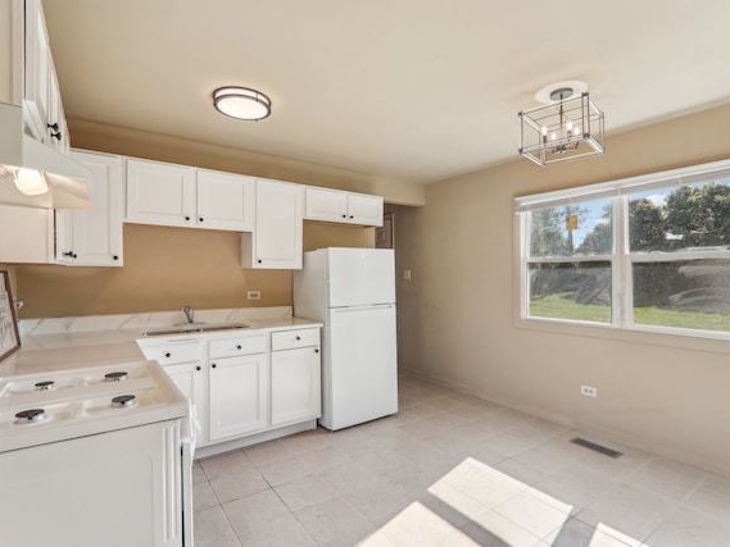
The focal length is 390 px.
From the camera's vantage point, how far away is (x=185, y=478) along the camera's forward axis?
4.26 feet

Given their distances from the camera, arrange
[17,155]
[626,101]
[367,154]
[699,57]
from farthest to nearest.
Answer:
[367,154] > [626,101] > [699,57] > [17,155]

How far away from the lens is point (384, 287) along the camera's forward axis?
365cm

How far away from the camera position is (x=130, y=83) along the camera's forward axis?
2.31m

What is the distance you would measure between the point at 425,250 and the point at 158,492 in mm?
4045

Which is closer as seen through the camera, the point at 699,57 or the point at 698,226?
the point at 699,57

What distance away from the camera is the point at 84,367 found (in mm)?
1757

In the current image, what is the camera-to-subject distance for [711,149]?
2.63m

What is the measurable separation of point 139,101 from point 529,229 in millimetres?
3405

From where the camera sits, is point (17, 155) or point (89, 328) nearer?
point (17, 155)

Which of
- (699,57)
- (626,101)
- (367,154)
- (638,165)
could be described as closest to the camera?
(699,57)

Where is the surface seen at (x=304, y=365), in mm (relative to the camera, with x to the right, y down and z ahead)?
(-504, 774, 3269)

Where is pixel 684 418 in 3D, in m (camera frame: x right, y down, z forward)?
(2.25, 1.02, 2.74)

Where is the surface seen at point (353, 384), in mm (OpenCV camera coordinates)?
(-100, 978, 3418)

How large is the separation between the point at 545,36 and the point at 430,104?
85 centimetres

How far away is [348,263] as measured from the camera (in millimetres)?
3407

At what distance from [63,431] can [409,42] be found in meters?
2.07

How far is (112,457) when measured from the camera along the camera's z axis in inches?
46.2

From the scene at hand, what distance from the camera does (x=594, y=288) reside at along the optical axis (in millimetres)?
3322

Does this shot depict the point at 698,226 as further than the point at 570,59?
Yes

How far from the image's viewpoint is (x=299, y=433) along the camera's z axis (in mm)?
3267

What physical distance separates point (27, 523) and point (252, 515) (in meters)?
1.32

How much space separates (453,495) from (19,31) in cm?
279
